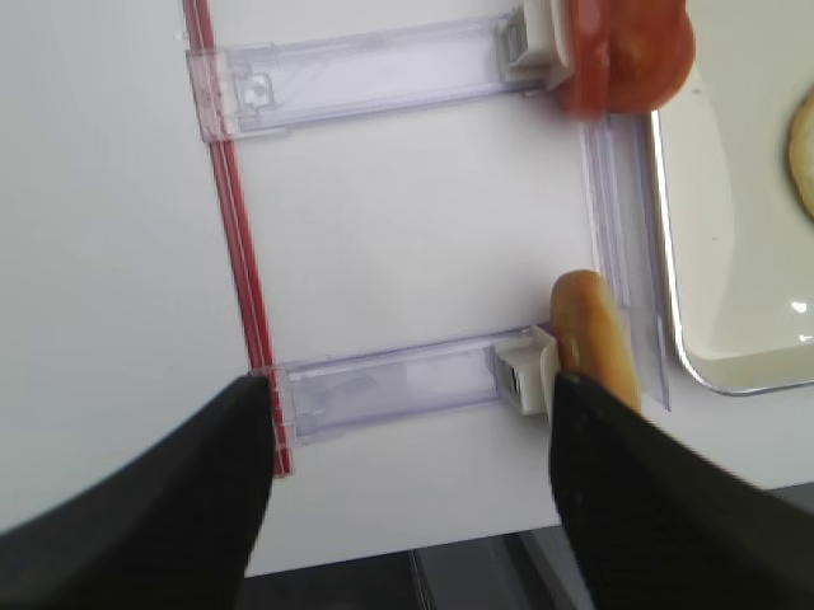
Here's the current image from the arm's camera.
**Question:** In the tool frame, what's the up-or-down component of the offset to the tomato slices at pixel x=630, y=52 from the tool axis?
**Answer:** 62 millimeters up

**Question:** Should the TCP slide left or right to align with the tomato slices at pixel x=630, y=52?
**Answer:** right

**Question:** Suppose you drive the end effector forward by 300 millimeters. Would you still come up short of the tomato slices at pixel x=630, y=52? True or false?
**Answer:** false

